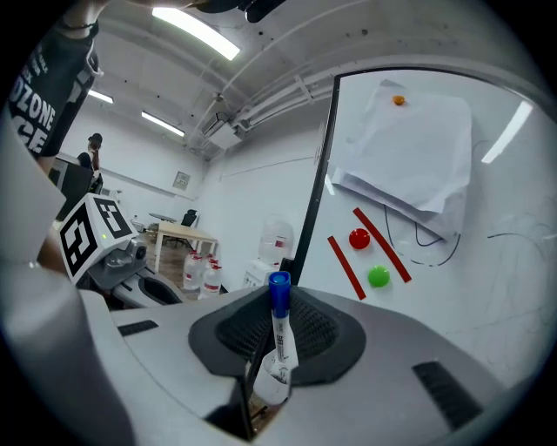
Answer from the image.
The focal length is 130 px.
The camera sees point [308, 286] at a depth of 8.1 inches.
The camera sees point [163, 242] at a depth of 116.9 inches.
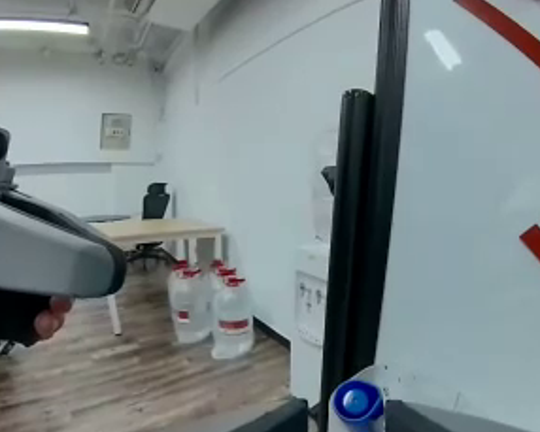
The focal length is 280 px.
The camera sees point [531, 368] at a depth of 3.4 inches.
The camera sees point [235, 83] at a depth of 96.9 inches.
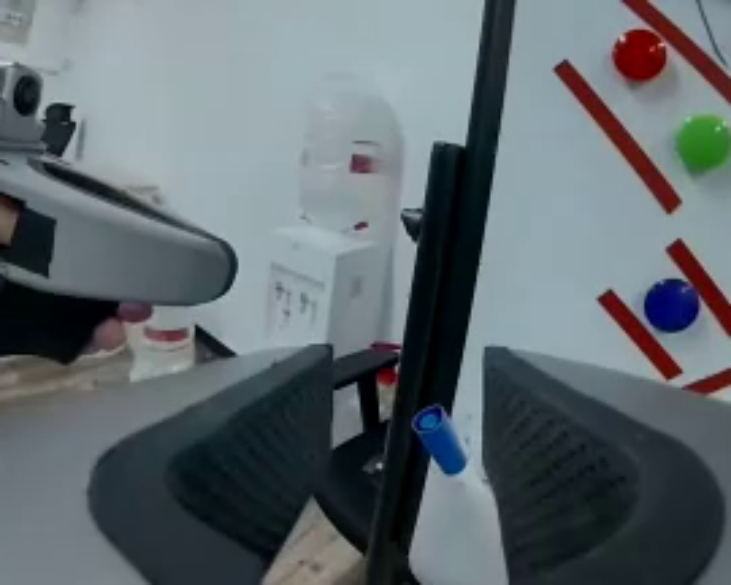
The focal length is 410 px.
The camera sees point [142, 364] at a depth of 73.1 inches.
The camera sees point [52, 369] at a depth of 68.5 inches.
